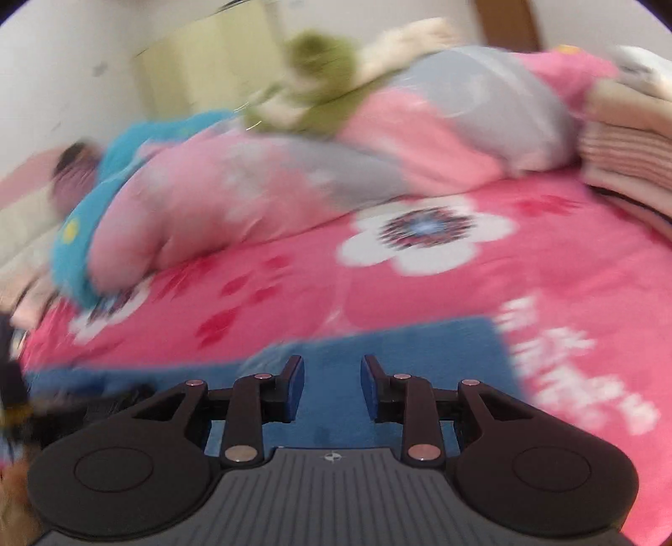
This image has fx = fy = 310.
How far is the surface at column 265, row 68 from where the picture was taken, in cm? ~171.2 cm.
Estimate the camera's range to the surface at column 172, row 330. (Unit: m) ~0.385 m.
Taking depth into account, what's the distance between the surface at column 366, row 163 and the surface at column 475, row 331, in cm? ~34.1 cm.
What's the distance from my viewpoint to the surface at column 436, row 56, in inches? ~16.7 in.
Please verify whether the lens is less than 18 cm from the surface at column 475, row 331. No.
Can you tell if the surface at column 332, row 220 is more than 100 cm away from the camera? No.
